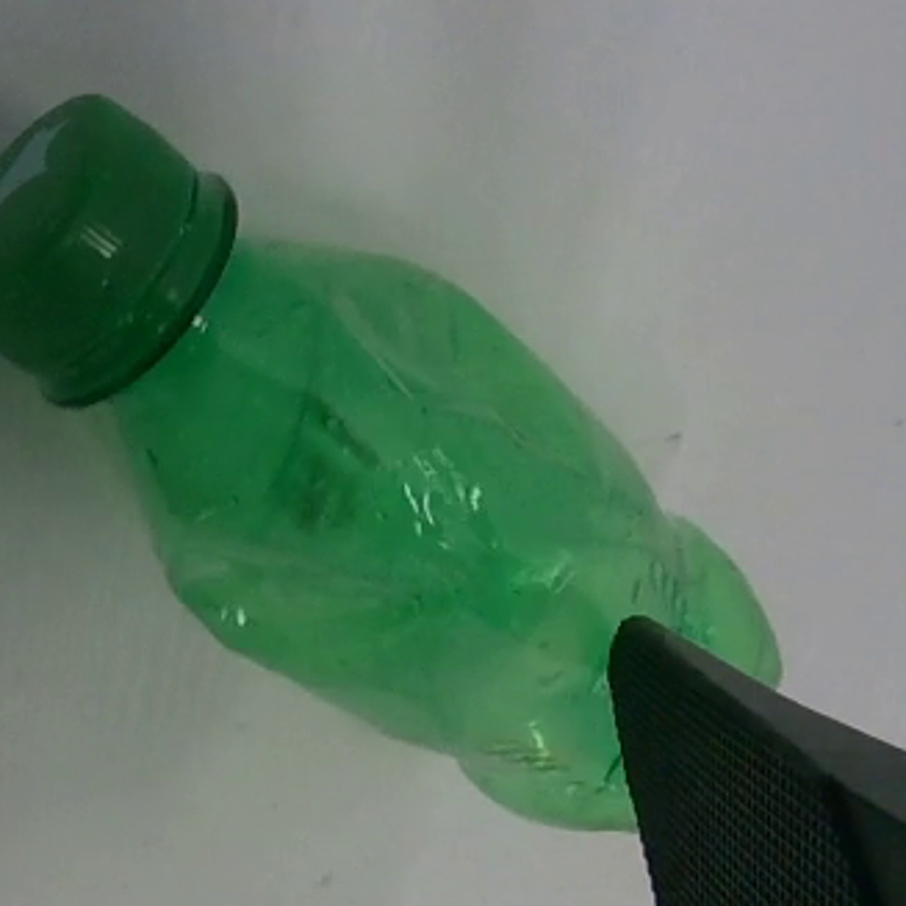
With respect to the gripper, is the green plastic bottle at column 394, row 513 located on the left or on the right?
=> right
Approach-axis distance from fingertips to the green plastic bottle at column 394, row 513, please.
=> 2 cm
